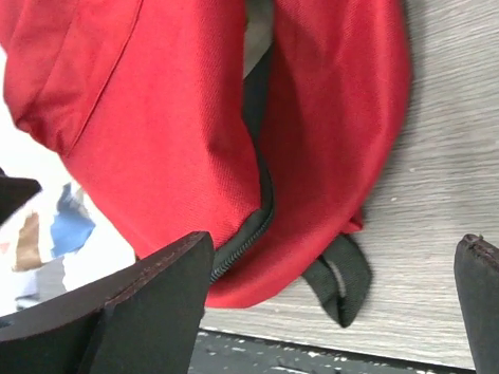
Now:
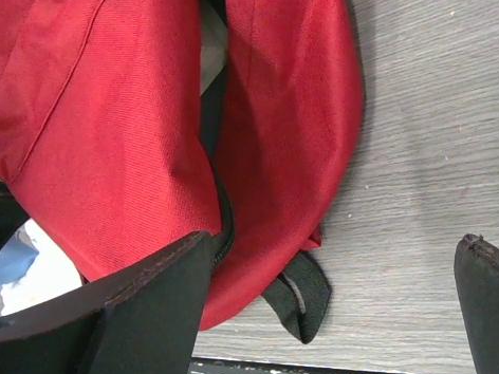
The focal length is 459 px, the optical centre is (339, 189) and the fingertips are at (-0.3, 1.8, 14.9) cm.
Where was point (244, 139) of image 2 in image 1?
[289, 118]
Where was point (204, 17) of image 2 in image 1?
out of view
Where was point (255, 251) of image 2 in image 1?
[295, 232]
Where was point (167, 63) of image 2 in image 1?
[211, 42]
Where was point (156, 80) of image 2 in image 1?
[202, 59]
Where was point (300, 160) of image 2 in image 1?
[343, 141]
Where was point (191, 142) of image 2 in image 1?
[234, 121]
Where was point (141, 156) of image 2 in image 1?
[185, 135]
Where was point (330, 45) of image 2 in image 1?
[377, 22]
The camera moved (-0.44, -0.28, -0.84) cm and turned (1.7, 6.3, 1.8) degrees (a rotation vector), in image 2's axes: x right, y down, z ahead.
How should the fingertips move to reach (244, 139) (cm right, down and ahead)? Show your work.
Same point in image 1: (289, 118)
Lens distortion: small
Corrected for the turn = (289, 118) rotated by (-1.7, -6.3, -1.8) degrees = (235, 133)
Shift in x = 235 - 244 = -9 px, too small to triangulate
Depth ≈ 28.3 cm
Right of the camera = (x - centre x) · depth / focal length = (244 - 339) · 28.3 / 459 = -5.9 cm
Down from the camera = (y - centre y) · depth / focal length = (139 - 189) · 28.3 / 459 = -3.1 cm
From the fingertips = (right, down, depth) - fingertips = (-5.9, -3.1, 28.3) - (-0.3, 1.8, 14.9) = (-5.6, -4.9, 13.4) cm
Between the fingers? no
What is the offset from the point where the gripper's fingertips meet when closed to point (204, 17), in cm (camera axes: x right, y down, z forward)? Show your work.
Same point in image 1: out of view, so can't triangulate
Depth ≈ 27.1 cm
Right of the camera = (x - centre x) · depth / focal length = (204 - 339) · 27.1 / 459 = -8.0 cm
Down from the camera = (y - centre y) · depth / focal length = (17 - 189) · 27.1 / 459 = -10.2 cm
From the fingertips = (right, down, depth) - fingertips = (-8.0, -10.2, 27.1) - (-0.3, 1.8, 14.9) = (-7.7, -12.0, 12.2) cm
Between the fingers? no
